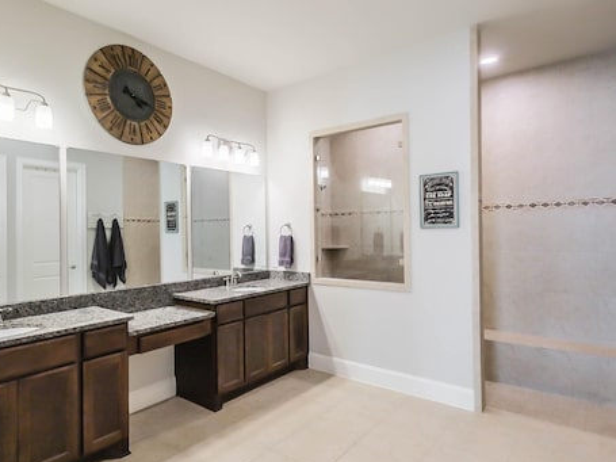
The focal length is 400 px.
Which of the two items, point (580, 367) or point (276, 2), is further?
point (580, 367)

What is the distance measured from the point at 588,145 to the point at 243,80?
9.98 feet

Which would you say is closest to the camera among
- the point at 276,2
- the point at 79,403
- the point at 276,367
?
the point at 79,403

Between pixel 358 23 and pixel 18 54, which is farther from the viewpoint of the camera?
pixel 358 23

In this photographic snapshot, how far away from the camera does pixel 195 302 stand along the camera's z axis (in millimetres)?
3061

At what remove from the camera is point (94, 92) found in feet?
8.86

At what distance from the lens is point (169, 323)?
2.64 meters

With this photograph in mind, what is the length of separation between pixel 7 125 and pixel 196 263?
176 centimetres

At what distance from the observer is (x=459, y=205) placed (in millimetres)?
3225

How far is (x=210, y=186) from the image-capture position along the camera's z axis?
3673 millimetres

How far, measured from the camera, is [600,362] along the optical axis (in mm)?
3557

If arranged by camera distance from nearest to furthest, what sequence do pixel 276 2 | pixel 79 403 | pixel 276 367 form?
pixel 79 403
pixel 276 2
pixel 276 367

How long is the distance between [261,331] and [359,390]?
3.16 ft

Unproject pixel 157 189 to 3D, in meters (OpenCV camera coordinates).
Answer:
(-1.24, -0.34, 3.18)

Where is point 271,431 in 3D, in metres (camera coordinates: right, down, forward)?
(-0.26, 1.36, 2.72)

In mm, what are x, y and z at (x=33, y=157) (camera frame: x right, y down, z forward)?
(-1752, -466, 2387)

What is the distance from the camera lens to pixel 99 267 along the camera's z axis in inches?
107

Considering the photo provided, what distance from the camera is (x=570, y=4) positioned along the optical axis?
2896mm

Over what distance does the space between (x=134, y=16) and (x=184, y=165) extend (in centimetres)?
116

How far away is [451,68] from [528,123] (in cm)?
108

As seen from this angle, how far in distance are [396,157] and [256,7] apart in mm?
1720

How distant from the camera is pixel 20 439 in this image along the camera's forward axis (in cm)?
184

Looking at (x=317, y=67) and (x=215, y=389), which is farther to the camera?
(x=317, y=67)
